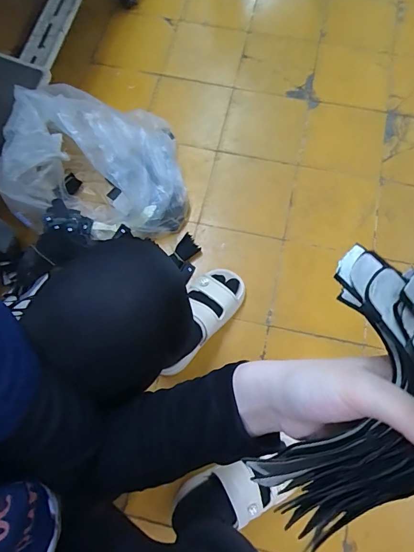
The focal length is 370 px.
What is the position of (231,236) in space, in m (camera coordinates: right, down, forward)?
(0.057, -0.091, 0.847)

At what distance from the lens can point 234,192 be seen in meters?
0.874

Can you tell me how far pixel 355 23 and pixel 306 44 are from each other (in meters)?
0.151

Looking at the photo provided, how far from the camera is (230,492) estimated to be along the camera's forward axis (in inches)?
24.43

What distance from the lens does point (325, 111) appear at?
0.905m

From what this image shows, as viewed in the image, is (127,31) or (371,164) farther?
(127,31)

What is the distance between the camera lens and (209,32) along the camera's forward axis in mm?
986

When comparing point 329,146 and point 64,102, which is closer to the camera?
point 64,102

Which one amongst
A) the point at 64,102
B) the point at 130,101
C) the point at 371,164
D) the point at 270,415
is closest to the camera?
the point at 270,415

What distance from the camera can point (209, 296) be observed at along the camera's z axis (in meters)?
0.743

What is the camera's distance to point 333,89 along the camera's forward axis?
91.7 cm

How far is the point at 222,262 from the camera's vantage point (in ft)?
2.754

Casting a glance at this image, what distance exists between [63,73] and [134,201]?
431mm

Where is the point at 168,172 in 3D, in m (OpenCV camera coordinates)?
(-0.080, -0.221, 0.799)

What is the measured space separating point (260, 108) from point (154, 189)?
359 millimetres

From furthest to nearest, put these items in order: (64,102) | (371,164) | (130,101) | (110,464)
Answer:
(130,101), (371,164), (64,102), (110,464)

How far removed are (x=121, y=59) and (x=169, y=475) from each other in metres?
1.002

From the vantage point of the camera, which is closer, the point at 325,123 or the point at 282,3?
the point at 325,123

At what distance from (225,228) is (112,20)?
0.642 m

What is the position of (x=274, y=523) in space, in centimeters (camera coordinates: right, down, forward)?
(12.4, 45.0, 68.8)

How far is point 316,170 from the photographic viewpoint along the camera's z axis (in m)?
0.868

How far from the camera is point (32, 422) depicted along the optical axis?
288mm

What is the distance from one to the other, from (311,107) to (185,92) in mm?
321
